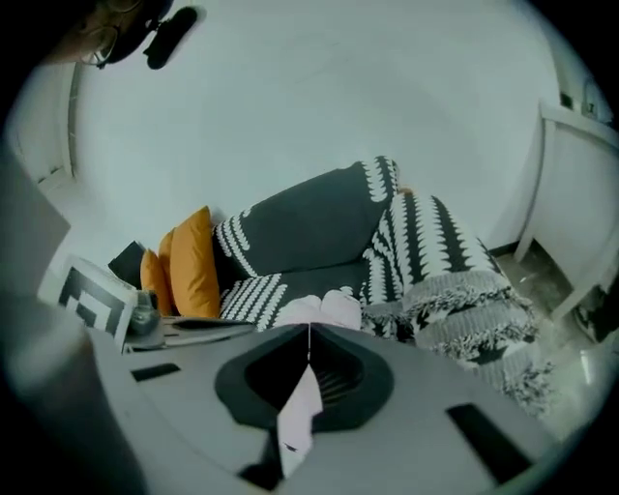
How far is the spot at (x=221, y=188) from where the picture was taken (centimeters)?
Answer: about 52 centimeters
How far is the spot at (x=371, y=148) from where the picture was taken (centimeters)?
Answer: about 37 centimeters
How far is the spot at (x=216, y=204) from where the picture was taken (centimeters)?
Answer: about 58 centimeters
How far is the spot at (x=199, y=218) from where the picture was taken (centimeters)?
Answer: about 54 centimeters
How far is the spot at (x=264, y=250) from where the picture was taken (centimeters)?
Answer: about 57 centimeters
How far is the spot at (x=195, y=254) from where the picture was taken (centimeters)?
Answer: about 52 centimeters
